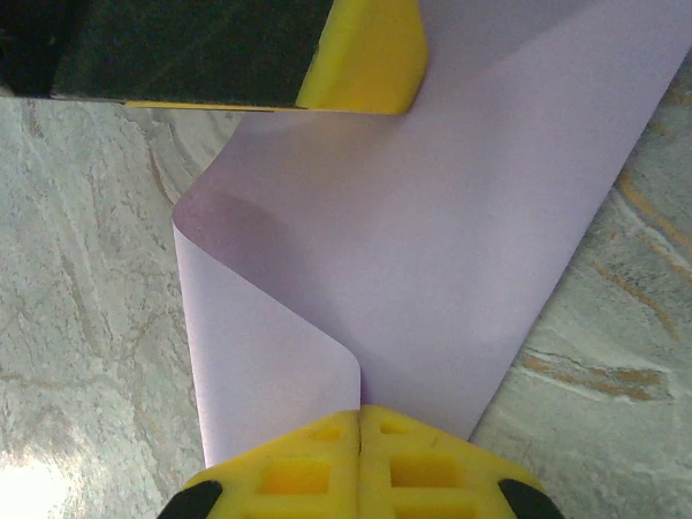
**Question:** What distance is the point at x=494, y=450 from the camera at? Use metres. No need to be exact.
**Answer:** Close to 0.09 metres.

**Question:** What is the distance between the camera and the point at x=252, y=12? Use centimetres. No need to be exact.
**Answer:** Estimated at 7 centimetres.

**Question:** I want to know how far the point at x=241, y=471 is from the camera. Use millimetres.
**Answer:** The depth is 67 millimetres.

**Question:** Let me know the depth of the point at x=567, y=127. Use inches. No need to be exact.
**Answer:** About 3 inches.

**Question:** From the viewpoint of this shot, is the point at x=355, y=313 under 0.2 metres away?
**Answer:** Yes.

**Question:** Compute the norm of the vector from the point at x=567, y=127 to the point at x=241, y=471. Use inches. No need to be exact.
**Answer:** Straight line: 3 inches.

